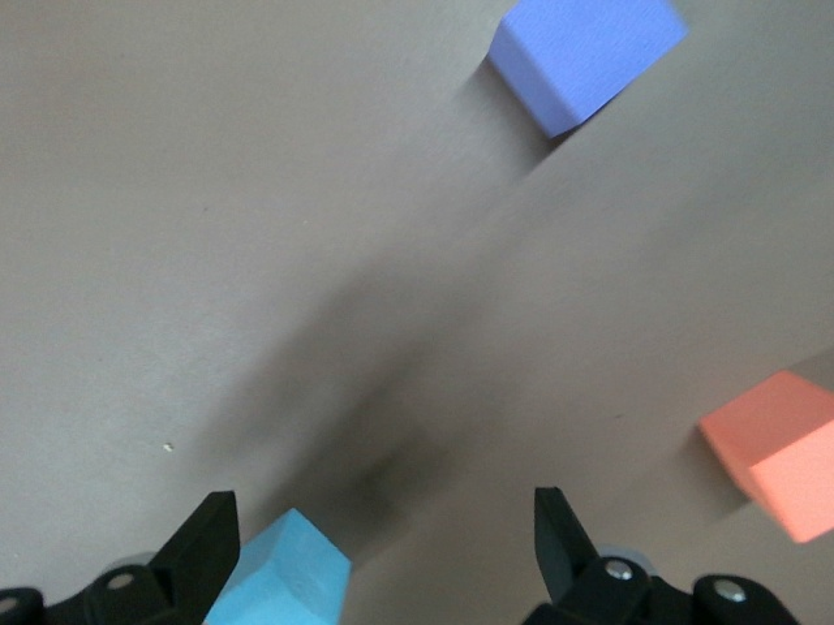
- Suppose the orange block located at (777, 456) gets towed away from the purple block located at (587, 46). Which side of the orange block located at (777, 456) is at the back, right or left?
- left
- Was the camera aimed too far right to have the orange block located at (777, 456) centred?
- no
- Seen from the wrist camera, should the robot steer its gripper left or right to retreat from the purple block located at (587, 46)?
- left
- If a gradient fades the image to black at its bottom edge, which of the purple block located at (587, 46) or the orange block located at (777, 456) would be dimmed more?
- the orange block
